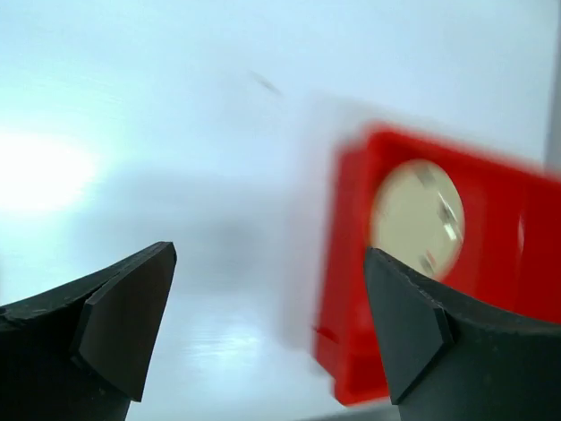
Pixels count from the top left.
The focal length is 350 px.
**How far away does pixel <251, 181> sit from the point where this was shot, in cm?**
About 38.3 cm from the camera.

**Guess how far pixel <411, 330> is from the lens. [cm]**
It's 9.4 cm away.

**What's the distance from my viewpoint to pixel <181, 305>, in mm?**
Estimated at 354 mm.

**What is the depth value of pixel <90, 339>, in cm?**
About 8.7 cm from the camera.

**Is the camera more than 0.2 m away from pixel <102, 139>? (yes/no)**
yes

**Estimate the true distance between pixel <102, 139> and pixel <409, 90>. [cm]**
I'd say 38.9 cm.

